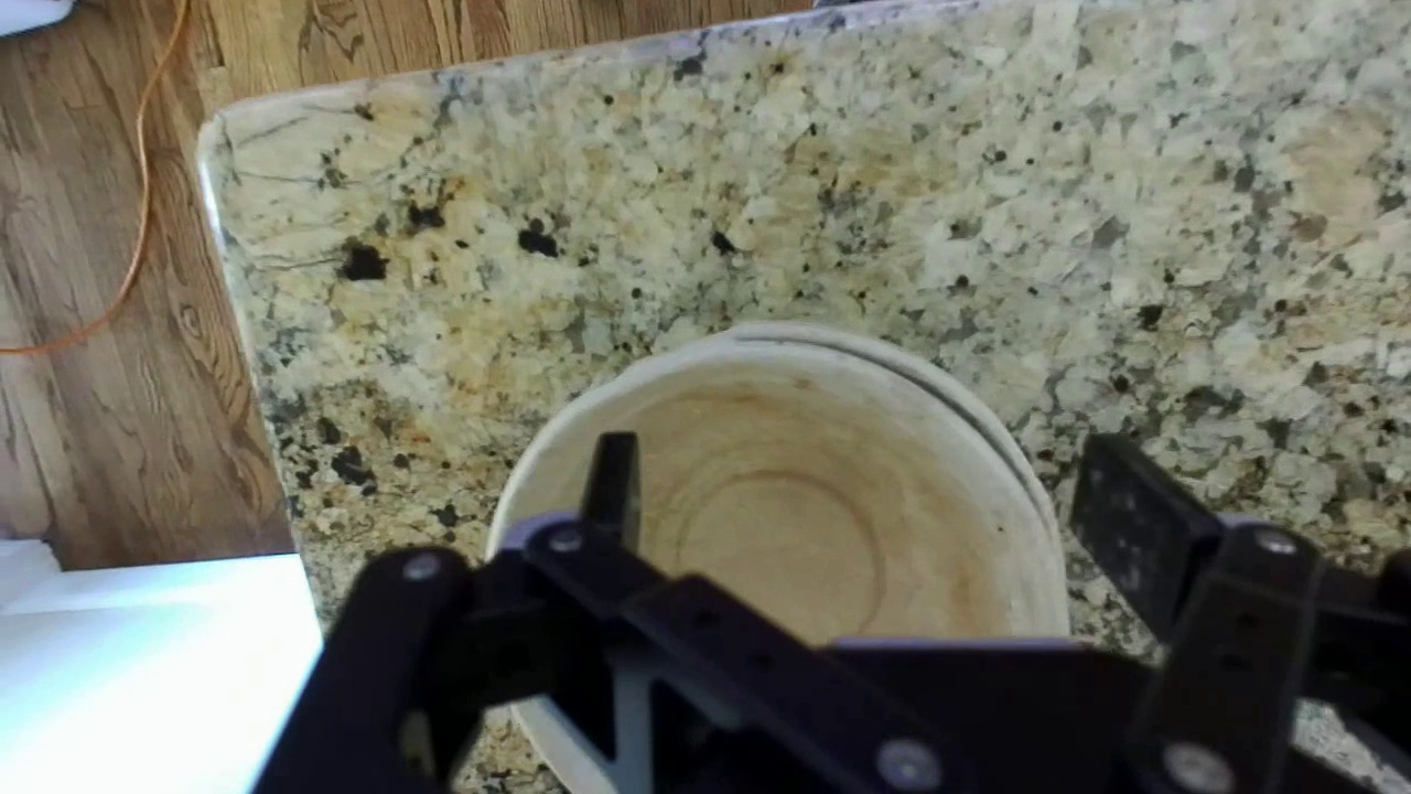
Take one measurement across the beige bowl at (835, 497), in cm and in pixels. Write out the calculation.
Real size ≈ 17.9 cm
Edge pixels: (553, 419), (1061, 561)
Size in the image = √((1061 − 553)² + (561 − 419)²) = 527 px
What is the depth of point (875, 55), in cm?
30.7
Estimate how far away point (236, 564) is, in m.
1.569
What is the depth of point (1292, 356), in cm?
31.5
